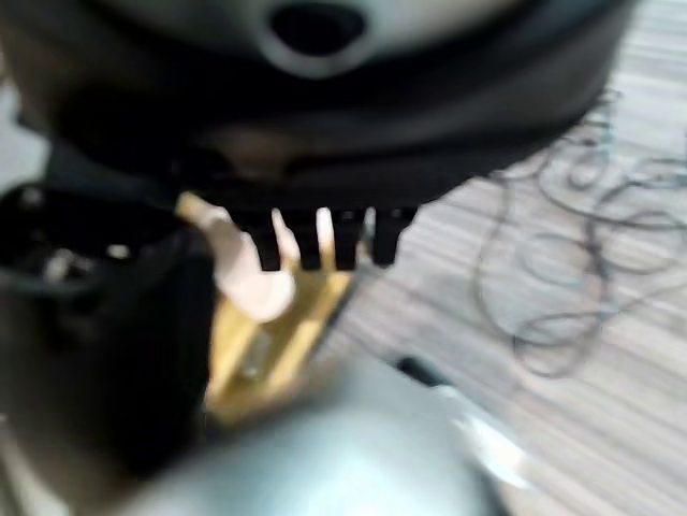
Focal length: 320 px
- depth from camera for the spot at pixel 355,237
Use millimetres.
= 121
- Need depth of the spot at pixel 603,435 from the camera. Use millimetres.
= 466
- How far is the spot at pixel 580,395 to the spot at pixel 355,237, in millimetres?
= 556
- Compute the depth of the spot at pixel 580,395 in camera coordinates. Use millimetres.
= 489
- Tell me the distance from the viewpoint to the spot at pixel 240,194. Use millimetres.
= 68
